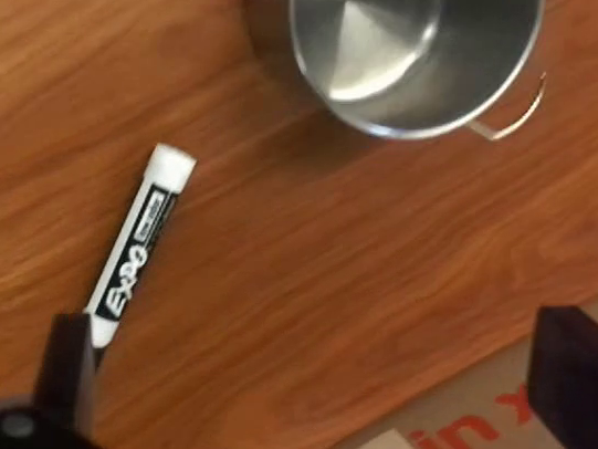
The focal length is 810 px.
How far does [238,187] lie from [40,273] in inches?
3.67

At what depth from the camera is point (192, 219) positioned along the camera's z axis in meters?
0.35

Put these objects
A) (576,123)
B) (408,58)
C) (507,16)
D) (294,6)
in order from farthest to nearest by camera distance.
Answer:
(576,123)
(408,58)
(507,16)
(294,6)

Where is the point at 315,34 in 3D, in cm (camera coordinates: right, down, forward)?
(0.6, -7.9, 34.3)

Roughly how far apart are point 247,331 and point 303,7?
0.474 feet

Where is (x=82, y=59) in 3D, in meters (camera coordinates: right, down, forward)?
(-0.087, -0.067, 0.319)

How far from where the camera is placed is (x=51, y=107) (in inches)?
12.58

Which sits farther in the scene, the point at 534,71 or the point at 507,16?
the point at 534,71

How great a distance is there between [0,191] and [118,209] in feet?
0.16

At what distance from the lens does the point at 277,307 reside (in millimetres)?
375

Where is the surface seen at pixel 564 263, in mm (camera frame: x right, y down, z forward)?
(126, 19, 416)

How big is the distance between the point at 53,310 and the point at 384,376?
0.536 feet

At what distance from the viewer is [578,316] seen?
0.16 meters

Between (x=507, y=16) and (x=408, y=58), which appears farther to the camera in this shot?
(x=408, y=58)

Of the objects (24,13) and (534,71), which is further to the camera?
(534,71)

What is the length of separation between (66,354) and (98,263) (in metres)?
0.22

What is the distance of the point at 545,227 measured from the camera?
0.41m

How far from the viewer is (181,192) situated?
34.6 centimetres

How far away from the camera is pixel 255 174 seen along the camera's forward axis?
1.164ft

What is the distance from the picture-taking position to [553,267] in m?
0.41

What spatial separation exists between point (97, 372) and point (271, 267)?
0.09 metres

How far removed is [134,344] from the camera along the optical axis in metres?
0.36

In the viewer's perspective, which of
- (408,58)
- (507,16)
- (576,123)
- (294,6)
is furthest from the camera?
(576,123)
